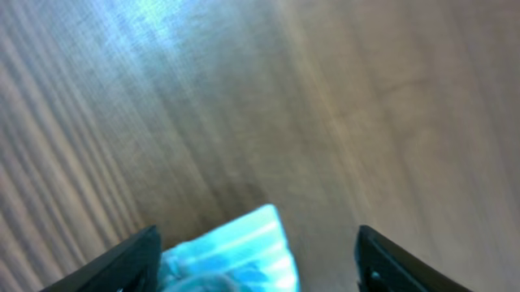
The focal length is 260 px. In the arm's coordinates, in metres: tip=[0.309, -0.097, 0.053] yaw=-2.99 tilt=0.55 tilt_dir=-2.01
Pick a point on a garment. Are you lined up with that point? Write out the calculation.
Garment: pixel (237, 259)
Where the gripper would land: (223, 202)
Error right in the picture ≈ 0.004 m
Error up in the picture ≈ -0.027 m
Picture right, in the arm's axes = (cos(yaw), sin(yaw)) = (cos(-2.99), sin(-2.99)) = (-0.989, -0.151)
Picture up, in the arm's axes = (-sin(yaw), cos(yaw)) = (0.151, -0.989)
Move = error right × picture right + error up × picture up = 0.004 × (-0.989, -0.151) + (-0.027) × (0.151, -0.989) = (-0.008, 0.026) m
Goal = tip + move = (0.309, -0.097) + (-0.008, 0.026) = (0.301, -0.071) m
Length of the move = √((-0.008)² + 0.026²) = 0.027 m
Lined up (within 0.02 m)? 0.027 ≥ 0.02, so no
